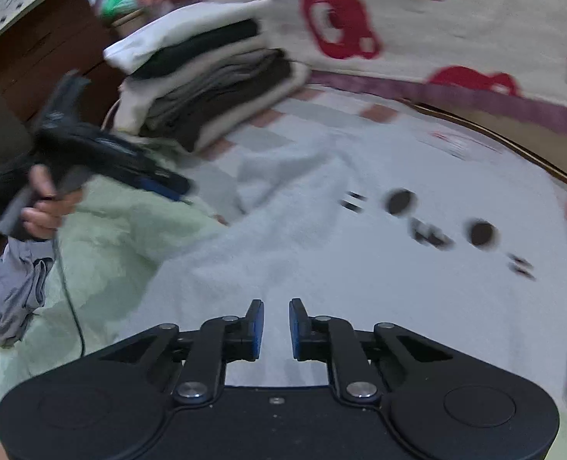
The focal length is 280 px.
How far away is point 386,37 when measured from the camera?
18.30 inches

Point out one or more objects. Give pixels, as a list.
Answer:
- red-patterned quilt (435, 21)

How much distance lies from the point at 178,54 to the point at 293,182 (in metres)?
0.330

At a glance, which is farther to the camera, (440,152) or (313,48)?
(313,48)

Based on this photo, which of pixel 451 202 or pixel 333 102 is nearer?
pixel 451 202

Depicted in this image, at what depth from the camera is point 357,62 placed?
22.47 inches

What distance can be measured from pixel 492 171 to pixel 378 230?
0.241 meters

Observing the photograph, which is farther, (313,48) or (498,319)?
(313,48)

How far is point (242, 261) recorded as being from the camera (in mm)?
366

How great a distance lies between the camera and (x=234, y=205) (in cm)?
45.4

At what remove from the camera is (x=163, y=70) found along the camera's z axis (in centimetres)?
43.9

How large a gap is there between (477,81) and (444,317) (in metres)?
0.405

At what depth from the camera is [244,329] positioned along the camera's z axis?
0.312 feet

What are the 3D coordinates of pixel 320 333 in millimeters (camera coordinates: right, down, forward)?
(13, 36, 95)

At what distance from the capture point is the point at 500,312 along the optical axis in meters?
0.235

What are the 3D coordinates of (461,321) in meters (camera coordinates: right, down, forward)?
(0.186, 0.092, 0.246)

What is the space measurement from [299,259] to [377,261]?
0.094 metres

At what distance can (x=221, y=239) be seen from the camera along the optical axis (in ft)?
1.290
